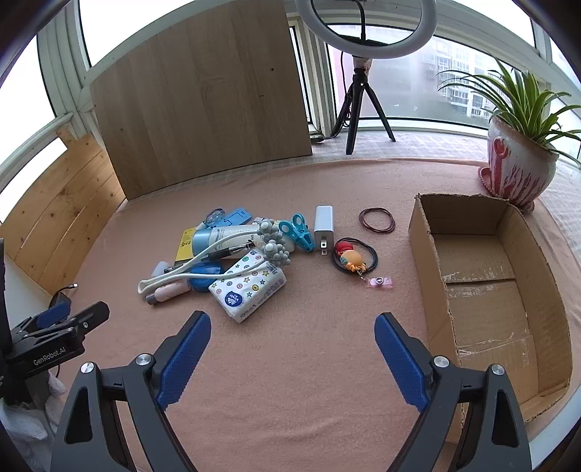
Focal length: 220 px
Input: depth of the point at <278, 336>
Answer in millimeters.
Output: 223 millimeters
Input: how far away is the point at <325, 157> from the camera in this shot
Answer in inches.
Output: 17.5 inches
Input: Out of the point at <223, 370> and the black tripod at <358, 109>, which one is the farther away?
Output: The black tripod at <358, 109>
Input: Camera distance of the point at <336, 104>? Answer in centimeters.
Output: 47.7 centimeters
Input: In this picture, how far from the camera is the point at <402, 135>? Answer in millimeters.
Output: 482 millimeters
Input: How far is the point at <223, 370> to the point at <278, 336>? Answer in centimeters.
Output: 7.2 centimeters
